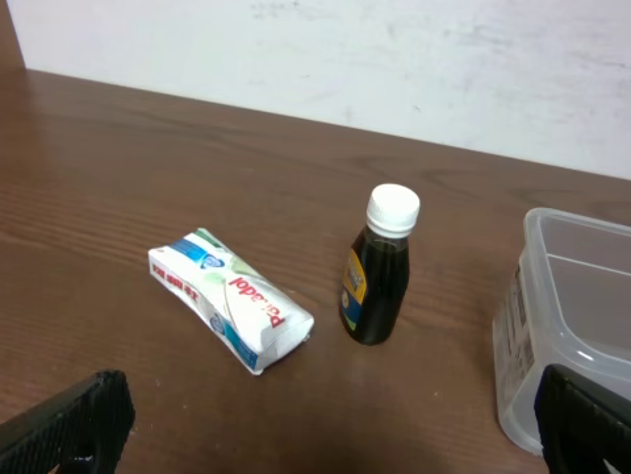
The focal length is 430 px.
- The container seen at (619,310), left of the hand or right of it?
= right
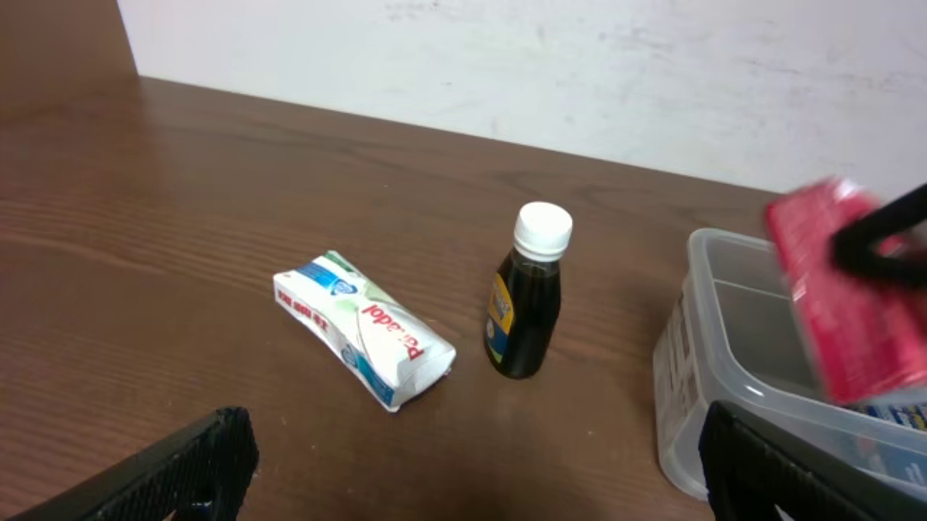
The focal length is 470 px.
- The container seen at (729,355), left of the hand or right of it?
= right
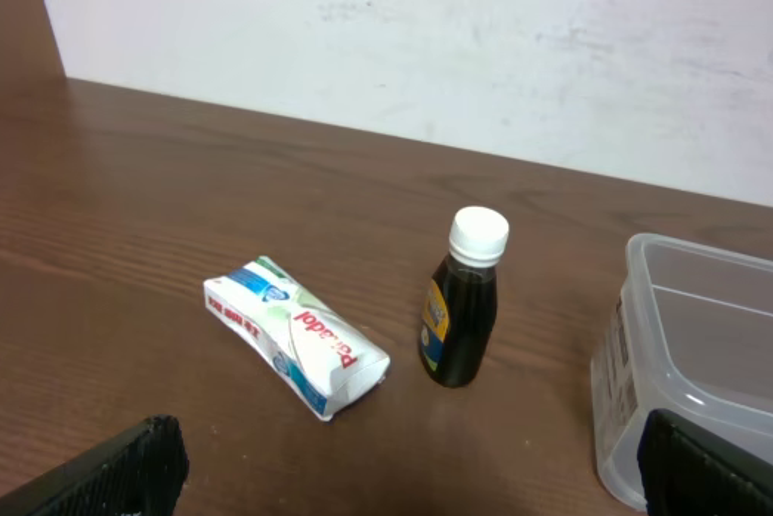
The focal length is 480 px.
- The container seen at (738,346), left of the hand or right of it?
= right
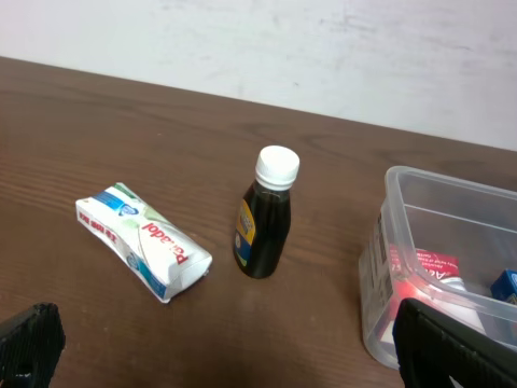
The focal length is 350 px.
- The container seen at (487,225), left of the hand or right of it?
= right
